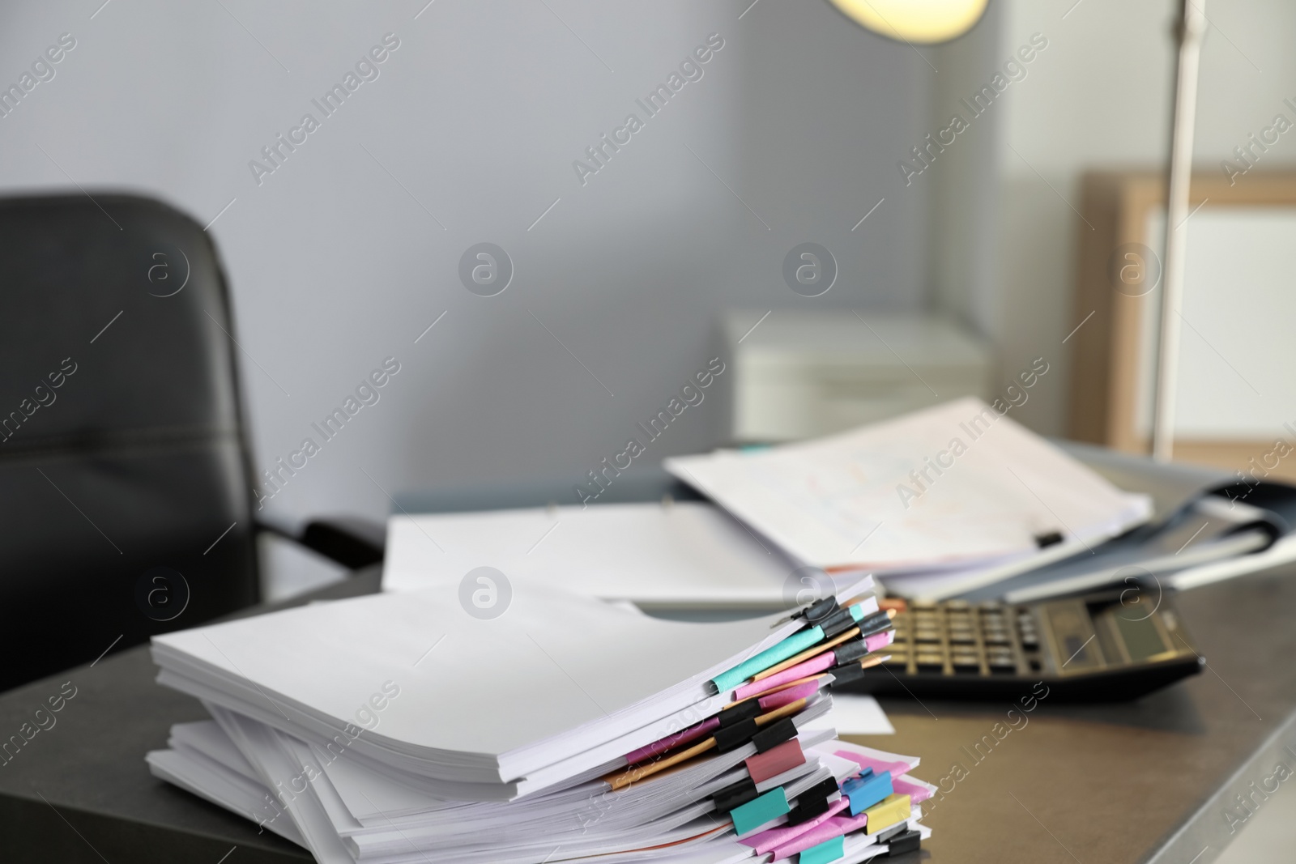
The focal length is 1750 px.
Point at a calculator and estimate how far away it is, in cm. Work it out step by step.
Position in the image: (1034, 648)
Edges: (846, 687), (1192, 645)
Span in the image = √((1192 - 846)² + (687 - 645)²) = 349 px
Physical span ≈ 17.6 cm
Distance = focal length × physical span / span in the image = 1750 × 17.6 / 349 = 88.3 cm
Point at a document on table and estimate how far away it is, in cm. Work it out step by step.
Position in the image: (914, 492)
Edges: (669, 469), (1147, 500)
Span in the image = √((1147 - 669)² + (500 - 469)²) = 479 px
Physical span ≈ 30.0 cm
Distance = focal length × physical span / span in the image = 1750 × 30.0 / 479 = 109.6 cm
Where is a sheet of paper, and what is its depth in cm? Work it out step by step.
Position in the image: (459, 654)
Edges: (159, 660), (765, 639)
Span in the image = √((765 - 159)² + (660 - 639)²) = 606 px
Physical span ≈ 26.6 cm
Distance = focal length × physical span / span in the image = 1750 × 26.6 / 606 = 76.8 cm
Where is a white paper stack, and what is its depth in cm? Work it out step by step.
Position in the image: (596, 552)
Edges: (390, 540), (799, 563)
Span in the image = √((799 - 390)² + (563 - 540)²) = 410 px
Physical span ≈ 23.9 cm
Distance = focal length × physical span / span in the image = 1750 × 23.9 / 410 = 102.0 cm
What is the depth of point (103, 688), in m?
0.886
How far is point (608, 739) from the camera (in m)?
0.702
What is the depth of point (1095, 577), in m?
1.005
